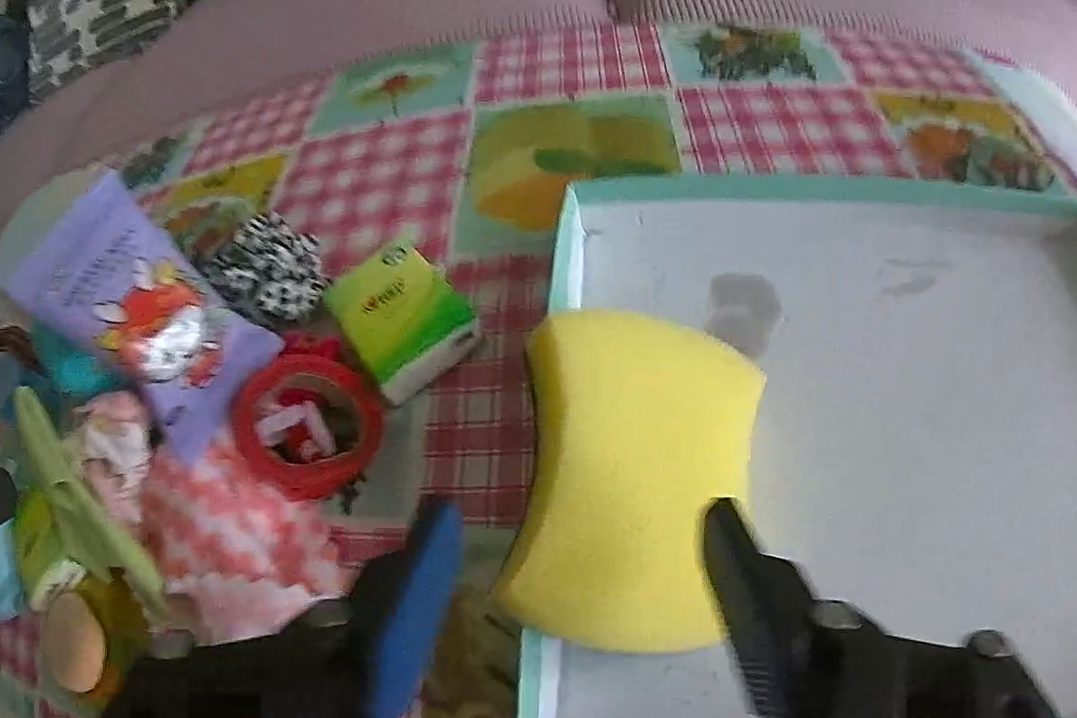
Based on this photo, what's the distance between the yellow sponge at (638, 474) and the pink checked tablecloth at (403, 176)? Roughly is fine.
23 cm.
Please determine how far apart the red tape roll at (308, 434) and the green tissue pack at (403, 320) are. Roughly is fine.
6 cm.
Does the green tissue pack measure wider than 7.3 cm across? Answer yes or no.
No.
closer one? the pink checked tablecloth / the green tissue pack
The green tissue pack.
Measure how far the shallow white tray at (973, 411) and the purple packet at (140, 320) are from each other. Roughly is fine.
31 cm.
